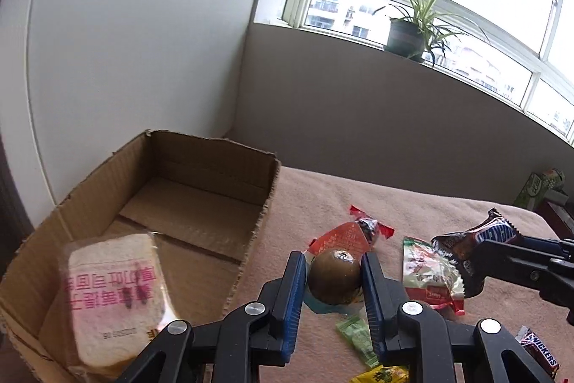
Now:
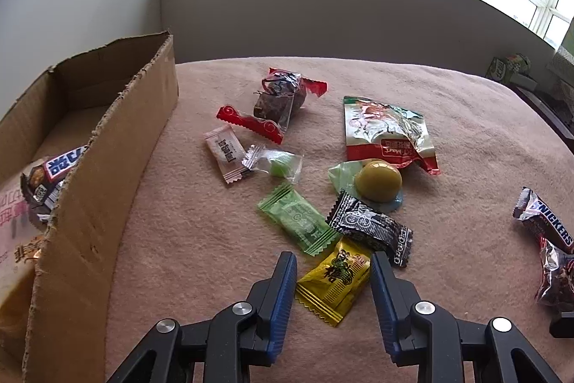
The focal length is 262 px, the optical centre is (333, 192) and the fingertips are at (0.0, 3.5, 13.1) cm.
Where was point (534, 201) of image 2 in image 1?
[529, 335]
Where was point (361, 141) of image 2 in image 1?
[413, 285]
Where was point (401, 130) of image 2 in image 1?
[443, 278]
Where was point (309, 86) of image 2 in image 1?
[381, 229]
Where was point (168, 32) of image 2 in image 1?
[273, 154]
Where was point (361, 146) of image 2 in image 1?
[413, 289]
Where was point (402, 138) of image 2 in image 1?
[443, 285]
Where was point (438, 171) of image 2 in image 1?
[463, 312]
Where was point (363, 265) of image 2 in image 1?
[398, 375]
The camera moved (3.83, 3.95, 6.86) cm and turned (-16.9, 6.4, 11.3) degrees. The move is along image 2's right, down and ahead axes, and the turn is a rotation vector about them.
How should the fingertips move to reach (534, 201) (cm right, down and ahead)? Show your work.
In image 1: (529, 335)
Lens distortion: too large to triangulate
Estimated depth ≈ 17.4 cm
Right of the camera ≈ 17.1 cm
Down from the camera ≈ 0.8 cm
From the fingertips = (right, down, depth) - fingertips = (17.1, 0.8, 17.4) - (0.0, 3.5, 13.1) = (17.1, -2.7, 4.3) cm
Between the fingers? no
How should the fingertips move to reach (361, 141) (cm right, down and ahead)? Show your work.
In image 1: (413, 285)
Lens distortion: too large to triangulate
Estimated depth ≈ 18.7 cm
Right of the camera = (x - centre x) * depth / focal length = (361 - 333) * 18.7 / 262 = 2.0 cm
Down from the camera = (y - centre y) * depth / focal length = (141 - 192) * 18.7 / 262 = -3.6 cm
From the fingertips = (right, down, depth) - fingertips = (2.0, -3.6, 18.7) - (0.0, 3.5, 13.1) = (2.0, -7.1, 5.6) cm
Between the fingers? no
